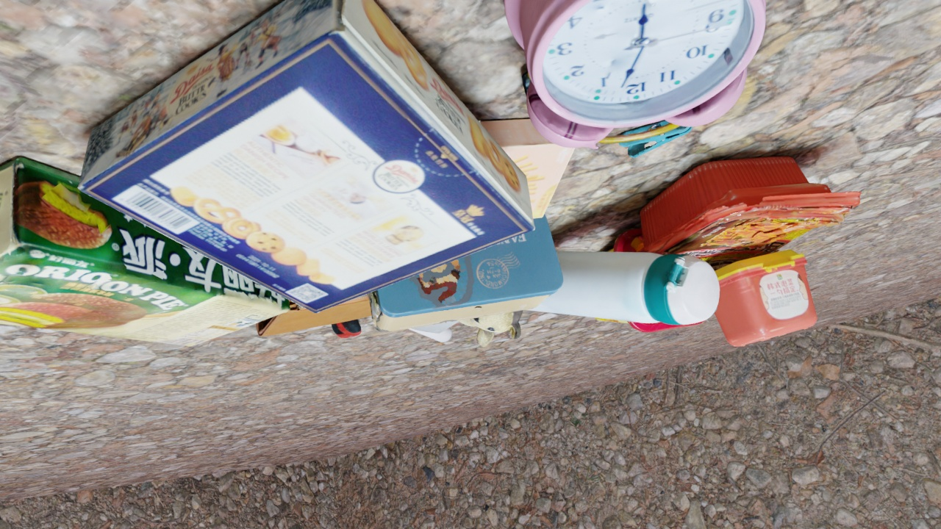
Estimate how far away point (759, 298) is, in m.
0.636
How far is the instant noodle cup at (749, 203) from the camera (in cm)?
65.0
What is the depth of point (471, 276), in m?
0.583
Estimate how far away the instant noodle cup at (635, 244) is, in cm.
79.3
